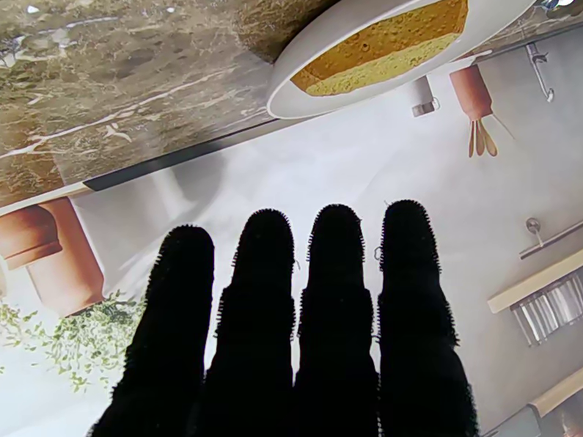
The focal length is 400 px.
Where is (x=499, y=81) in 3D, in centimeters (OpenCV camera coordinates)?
(41.9, -27.6, 76.6)

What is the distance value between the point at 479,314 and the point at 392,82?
0.470m

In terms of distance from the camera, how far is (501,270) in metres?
0.717

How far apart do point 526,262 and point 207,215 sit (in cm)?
59.3

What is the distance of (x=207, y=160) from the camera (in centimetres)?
66.4

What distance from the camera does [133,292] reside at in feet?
2.061

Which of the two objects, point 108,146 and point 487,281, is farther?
point 487,281

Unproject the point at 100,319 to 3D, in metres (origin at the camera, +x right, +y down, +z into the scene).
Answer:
(-0.276, 0.148, 0.617)

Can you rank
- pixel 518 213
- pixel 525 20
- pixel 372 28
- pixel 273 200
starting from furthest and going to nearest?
pixel 518 213
pixel 273 200
pixel 525 20
pixel 372 28

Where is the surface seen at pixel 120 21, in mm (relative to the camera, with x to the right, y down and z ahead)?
(-90, -105, 225)

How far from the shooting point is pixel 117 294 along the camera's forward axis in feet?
2.047

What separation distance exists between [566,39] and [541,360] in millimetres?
672

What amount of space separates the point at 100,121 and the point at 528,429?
0.812 meters

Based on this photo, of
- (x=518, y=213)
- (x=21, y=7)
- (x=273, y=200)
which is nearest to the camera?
(x=21, y=7)

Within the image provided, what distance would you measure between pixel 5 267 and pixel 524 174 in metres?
0.887

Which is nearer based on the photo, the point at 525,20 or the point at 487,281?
the point at 525,20

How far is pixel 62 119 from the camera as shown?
0.326 meters

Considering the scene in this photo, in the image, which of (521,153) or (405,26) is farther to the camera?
(521,153)

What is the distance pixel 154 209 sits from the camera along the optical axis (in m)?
0.643

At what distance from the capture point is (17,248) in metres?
0.599

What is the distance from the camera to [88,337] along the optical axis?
612 mm

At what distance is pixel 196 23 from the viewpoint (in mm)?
253

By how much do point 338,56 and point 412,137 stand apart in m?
0.439
